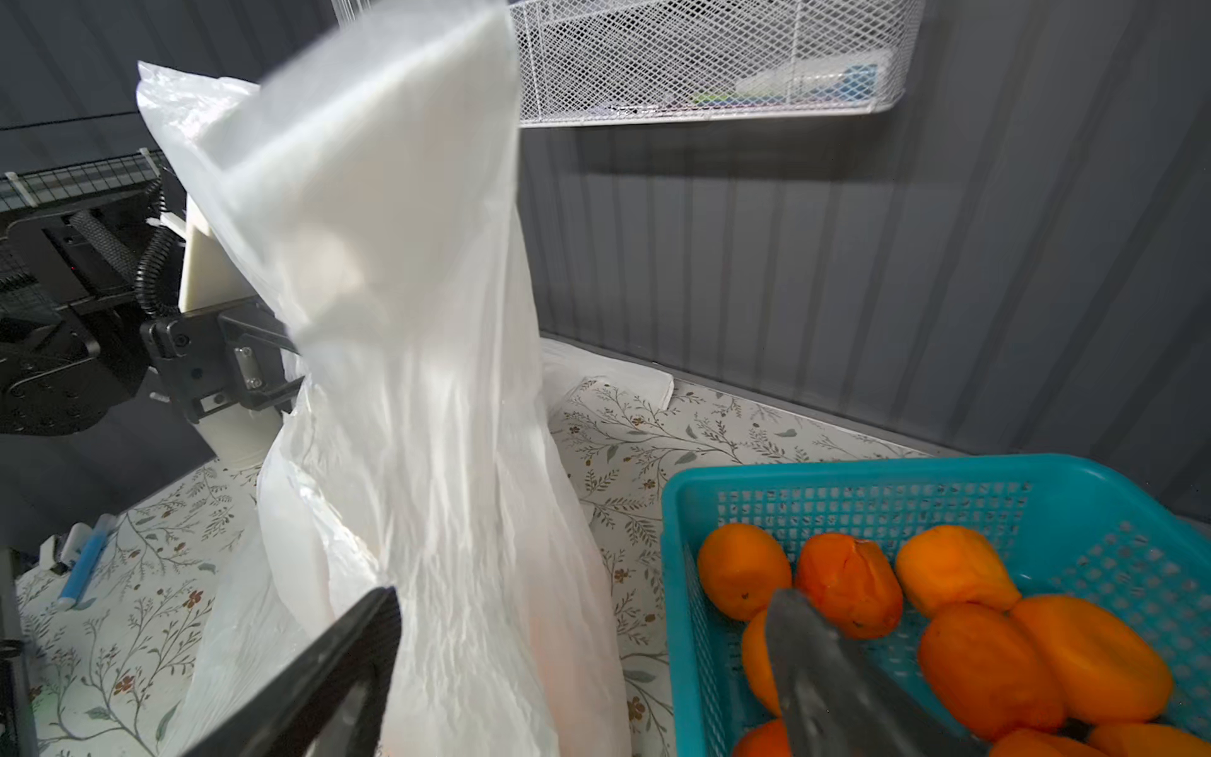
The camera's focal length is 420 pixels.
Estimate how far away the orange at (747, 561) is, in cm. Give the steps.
Actual size ≈ 7.1 cm
Edges: (707, 595), (775, 539)
Size in pixels = sqrt((775 - 707)^2 + (595 - 539)^2) = 88 px
Depth = focal length * actual size / size in pixels = 420 * 7.1 / 88 = 33.9 cm
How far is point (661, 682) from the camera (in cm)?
34.8
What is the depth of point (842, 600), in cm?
32.1
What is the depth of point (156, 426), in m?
0.652
